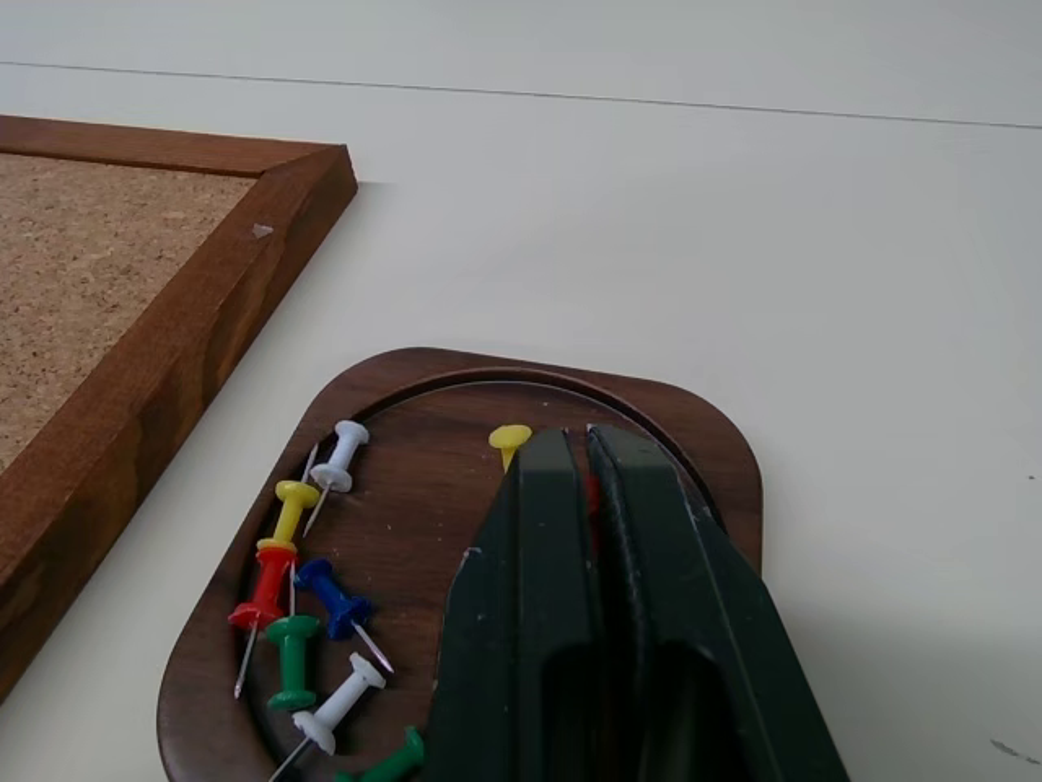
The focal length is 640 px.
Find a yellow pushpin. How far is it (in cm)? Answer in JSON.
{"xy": [298, 496], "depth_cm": 12.5}
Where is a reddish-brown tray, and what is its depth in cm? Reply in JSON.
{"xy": [396, 536], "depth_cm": 12.3}
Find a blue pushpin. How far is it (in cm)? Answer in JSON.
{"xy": [349, 611], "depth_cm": 11.2}
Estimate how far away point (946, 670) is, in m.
0.110
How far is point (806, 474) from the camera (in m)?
0.137
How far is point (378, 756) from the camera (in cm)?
10.1
